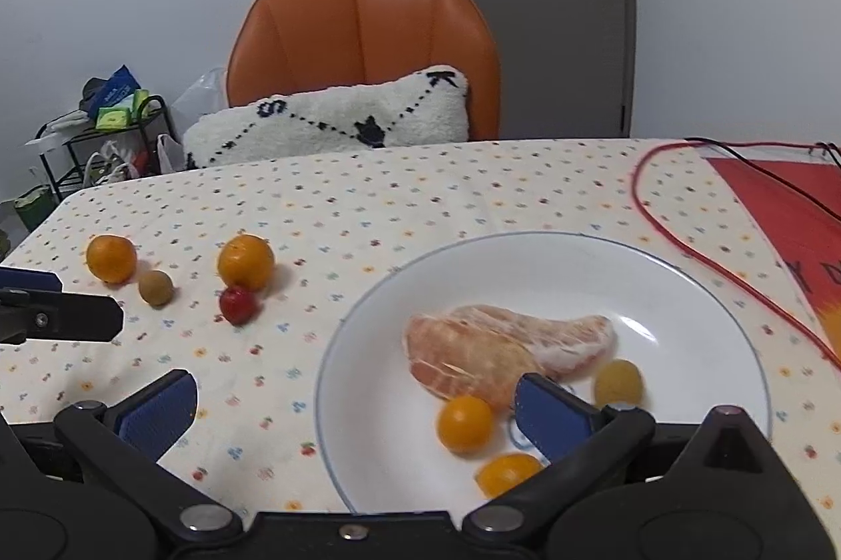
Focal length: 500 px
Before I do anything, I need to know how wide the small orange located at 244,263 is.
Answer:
Around 3.8 centimeters
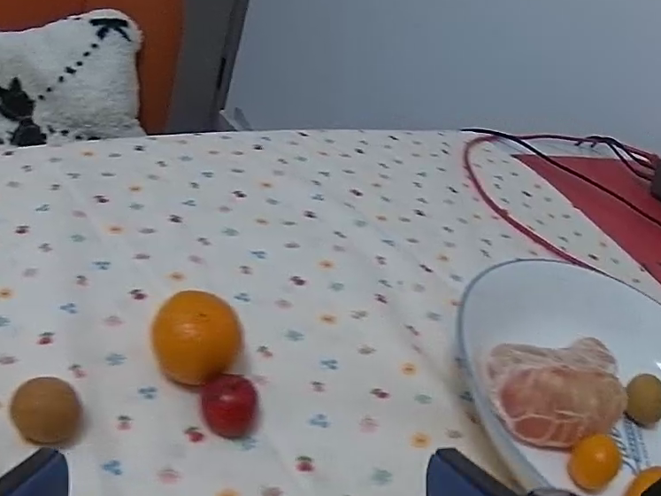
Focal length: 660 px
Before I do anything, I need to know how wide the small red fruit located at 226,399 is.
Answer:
Around 2.2 centimeters
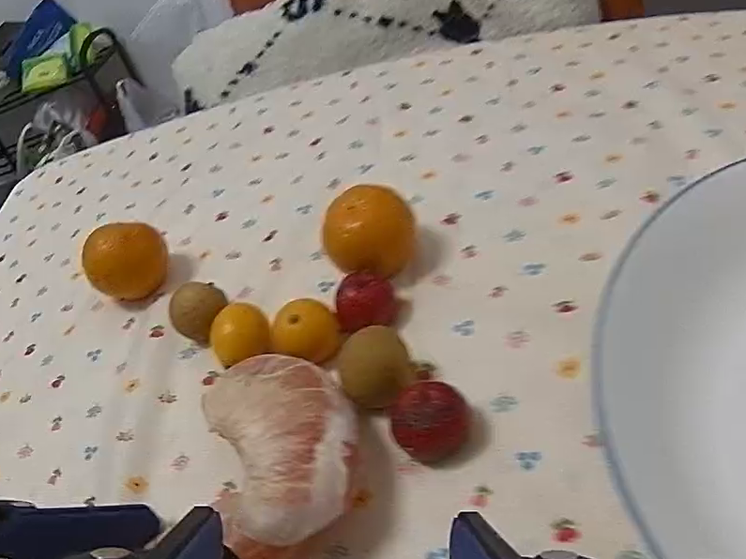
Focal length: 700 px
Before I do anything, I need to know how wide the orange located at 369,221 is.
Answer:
Around 3.8 centimeters
